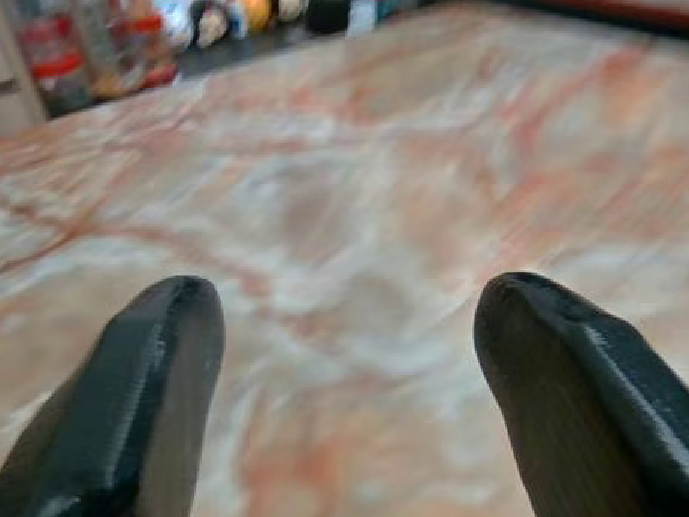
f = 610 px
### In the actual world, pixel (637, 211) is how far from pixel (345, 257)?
0.202 metres

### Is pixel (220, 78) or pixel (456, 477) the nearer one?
Pixel (456, 477)

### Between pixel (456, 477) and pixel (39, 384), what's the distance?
0.251 metres

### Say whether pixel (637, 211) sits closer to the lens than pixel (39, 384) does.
No

